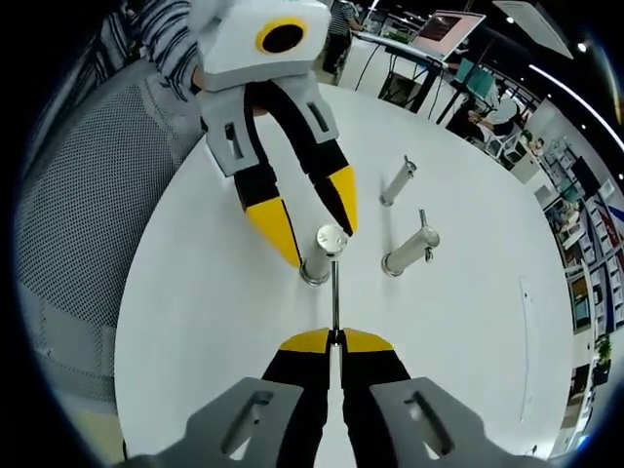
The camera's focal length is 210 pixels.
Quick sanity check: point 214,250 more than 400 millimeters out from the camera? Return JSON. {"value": false}
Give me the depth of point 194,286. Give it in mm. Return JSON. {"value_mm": 149}
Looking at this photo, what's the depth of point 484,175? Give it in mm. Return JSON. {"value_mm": 391}
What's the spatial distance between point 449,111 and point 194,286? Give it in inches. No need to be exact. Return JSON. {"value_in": 88}
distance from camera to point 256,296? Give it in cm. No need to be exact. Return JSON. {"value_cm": 16}
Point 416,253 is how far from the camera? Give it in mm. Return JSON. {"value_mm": 158}
